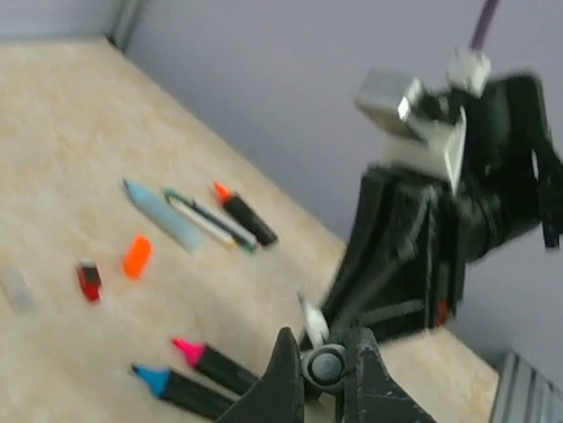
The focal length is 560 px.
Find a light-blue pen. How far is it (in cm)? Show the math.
Position in the image: (148, 199)
Edges: (124, 179), (200, 245)
Span in pixels = √((200 − 124)² + (245 − 179)²) = 101 px
Physical span ≈ 10.3 cm
Distance = focal length × physical span / span in pixels = 560 × 10.3 / 101 = 57.1 cm
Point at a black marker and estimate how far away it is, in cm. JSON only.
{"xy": [174, 388], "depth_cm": 42.5}
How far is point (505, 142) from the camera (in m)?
0.38
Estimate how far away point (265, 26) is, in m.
0.75
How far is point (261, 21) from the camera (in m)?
0.75
